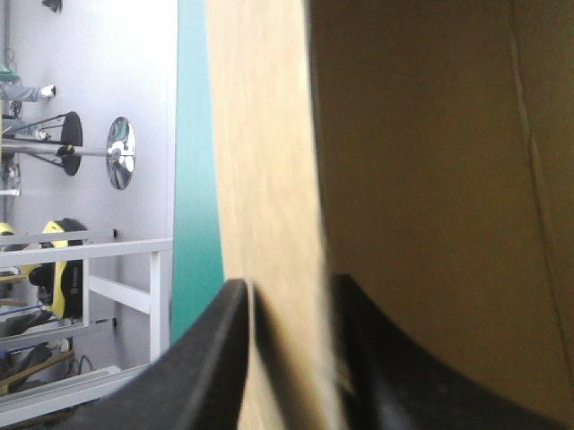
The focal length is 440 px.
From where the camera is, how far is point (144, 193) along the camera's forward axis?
7.791ft

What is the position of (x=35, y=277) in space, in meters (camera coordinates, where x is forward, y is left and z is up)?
(2.928, 1.619, -0.552)

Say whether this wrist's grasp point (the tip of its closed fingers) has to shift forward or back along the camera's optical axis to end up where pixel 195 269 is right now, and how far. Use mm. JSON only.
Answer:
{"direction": "forward", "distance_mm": 395}

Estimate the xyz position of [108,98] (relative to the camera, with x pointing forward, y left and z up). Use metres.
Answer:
(2.751, 1.080, 0.581)

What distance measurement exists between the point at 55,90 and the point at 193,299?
3584 millimetres

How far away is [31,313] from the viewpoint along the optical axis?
2.850 metres

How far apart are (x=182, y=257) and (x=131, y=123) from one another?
2.156 m

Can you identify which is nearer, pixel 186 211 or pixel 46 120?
pixel 186 211

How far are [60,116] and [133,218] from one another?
136.8cm

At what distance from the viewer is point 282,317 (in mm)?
103

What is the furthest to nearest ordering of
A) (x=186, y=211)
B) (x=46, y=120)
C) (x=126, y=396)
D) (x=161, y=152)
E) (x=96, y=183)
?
(x=46, y=120), (x=96, y=183), (x=161, y=152), (x=186, y=211), (x=126, y=396)

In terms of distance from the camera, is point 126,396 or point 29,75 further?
point 29,75

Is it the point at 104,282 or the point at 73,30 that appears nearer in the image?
the point at 104,282

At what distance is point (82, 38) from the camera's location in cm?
309.4

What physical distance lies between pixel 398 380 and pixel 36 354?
331.2 centimetres

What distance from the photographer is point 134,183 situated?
8.106 feet

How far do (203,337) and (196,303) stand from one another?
0.446 m

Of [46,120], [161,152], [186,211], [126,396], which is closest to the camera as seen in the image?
[126,396]

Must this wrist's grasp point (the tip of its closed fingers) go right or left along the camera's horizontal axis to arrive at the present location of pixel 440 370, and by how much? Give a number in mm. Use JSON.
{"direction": "right", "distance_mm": 24}

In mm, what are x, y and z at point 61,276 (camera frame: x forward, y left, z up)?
(2658, 1317, -497)

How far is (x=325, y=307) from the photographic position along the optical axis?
0.293 ft

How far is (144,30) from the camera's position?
239.9 cm

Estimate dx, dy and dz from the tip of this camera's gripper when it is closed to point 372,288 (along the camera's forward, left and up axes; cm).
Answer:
(5.7, -3.4, -0.7)

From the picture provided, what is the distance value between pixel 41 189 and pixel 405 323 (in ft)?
13.577

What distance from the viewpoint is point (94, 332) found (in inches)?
105.62

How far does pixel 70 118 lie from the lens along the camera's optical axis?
10.395 feet

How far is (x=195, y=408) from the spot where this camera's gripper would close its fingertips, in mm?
58
